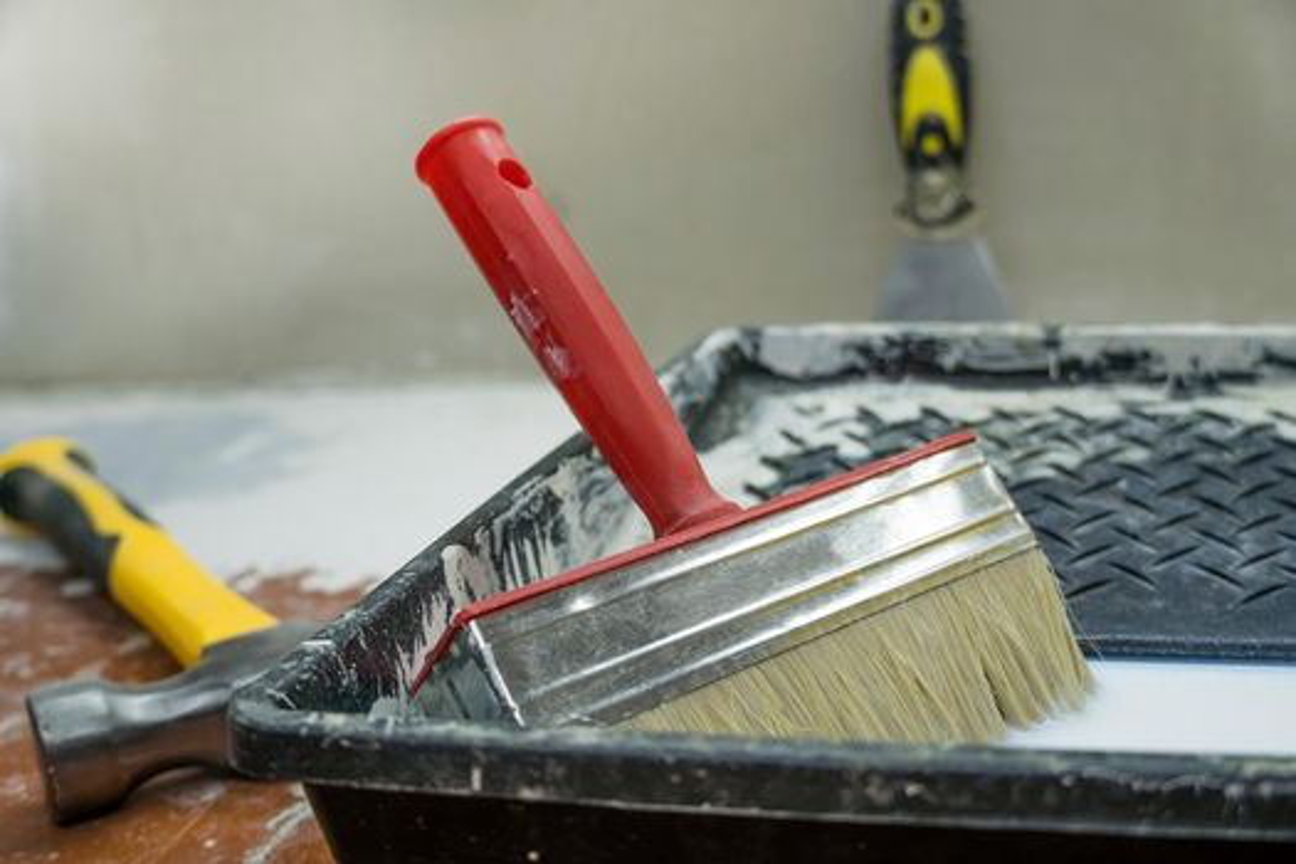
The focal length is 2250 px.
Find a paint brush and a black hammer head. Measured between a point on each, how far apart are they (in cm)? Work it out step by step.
Paint brush: at (729, 573), depth ≈ 51.8 cm
Black hammer head: at (144, 724), depth ≈ 69.8 cm
Gap in the image plane ≈ 18.4 cm
Depth gap = 69.8 - 51.8 = 18.0 cm
Total distance = √(gap in the image plane² + depth gap²) = √(18.4² + 18.0²) = 25.7 cm
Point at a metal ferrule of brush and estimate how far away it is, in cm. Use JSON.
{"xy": [731, 596], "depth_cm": 51.7}
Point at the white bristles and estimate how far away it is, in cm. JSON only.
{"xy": [912, 670], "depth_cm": 53.7}
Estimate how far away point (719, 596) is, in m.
0.52
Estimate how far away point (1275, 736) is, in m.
0.56
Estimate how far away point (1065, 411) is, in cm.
81.2
